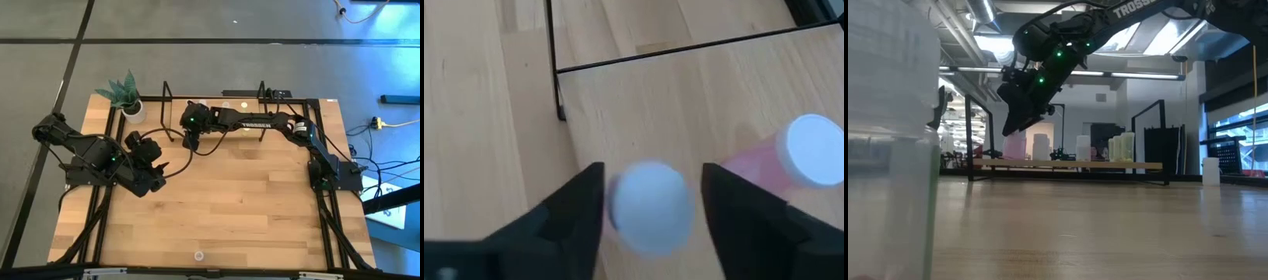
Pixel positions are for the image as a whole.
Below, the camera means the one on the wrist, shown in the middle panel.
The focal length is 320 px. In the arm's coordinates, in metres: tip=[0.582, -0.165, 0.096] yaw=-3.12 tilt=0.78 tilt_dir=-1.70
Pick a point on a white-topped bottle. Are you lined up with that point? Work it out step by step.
White-topped bottle: at (649, 206)
Spot straight below the gripper: (653, 179)
Offset right in the picture ≈ -0.002 m
Offset up in the picture ≈ -0.010 m
Picture right, in the arm's axes = (cos(yaw), sin(yaw)) = (cos(-3.12), sin(-3.12)) = (-1.000, -0.022)
Picture up, in the arm's axes = (-sin(yaw), cos(yaw)) = (0.022, -1.000)
Move = offset right × picture right + offset up × picture up = -0.002 × (-1.000, -0.022) + (-0.010) × (0.022, -1.000) = (0.002, 0.010) m
Goal = tip + move = (0.582, -0.165) + (0.002, 0.010) = (0.584, -0.155) m
Length of the move = √(0.002² + 0.010²) = 0.010 m
Lined up (within 0.02 m)? 0.010 < 0.02, so yes
